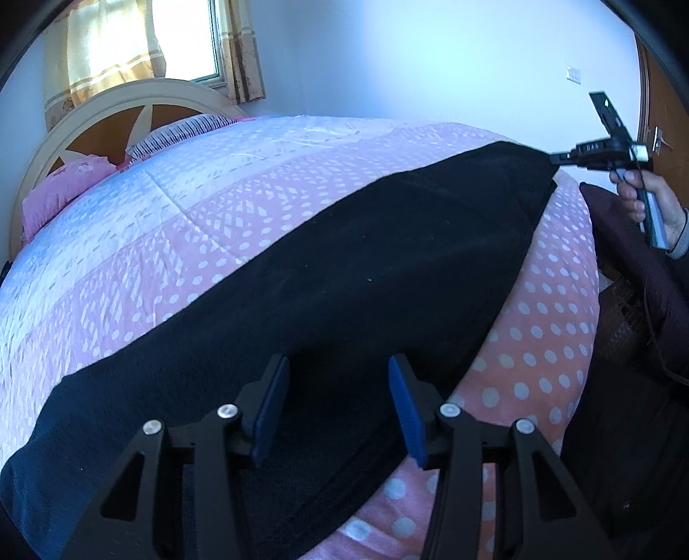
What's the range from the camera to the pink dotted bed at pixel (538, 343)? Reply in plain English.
The camera is separated from the pink dotted bed at pixel (538, 343) by 12.1 centimetres.
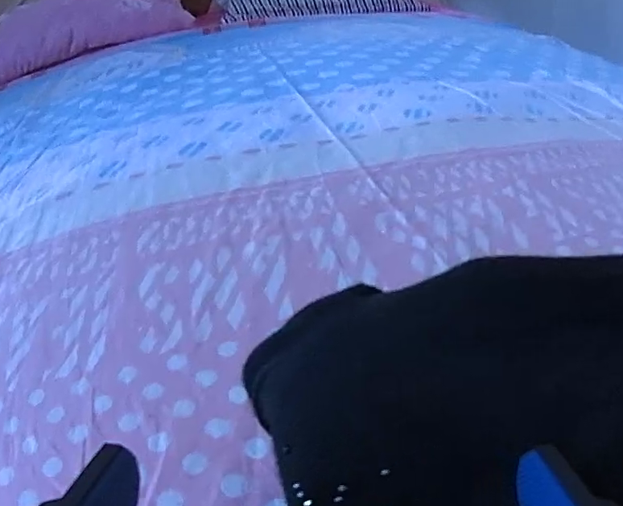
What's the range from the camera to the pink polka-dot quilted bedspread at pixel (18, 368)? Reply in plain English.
The camera is separated from the pink polka-dot quilted bedspread at pixel (18, 368) by 22.9 centimetres.
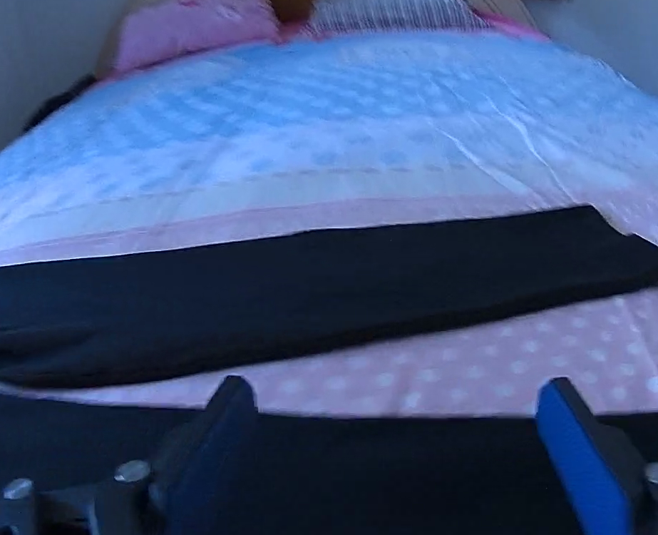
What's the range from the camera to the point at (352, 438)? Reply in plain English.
The camera is separated from the point at (352, 438) by 21.0 centimetres.
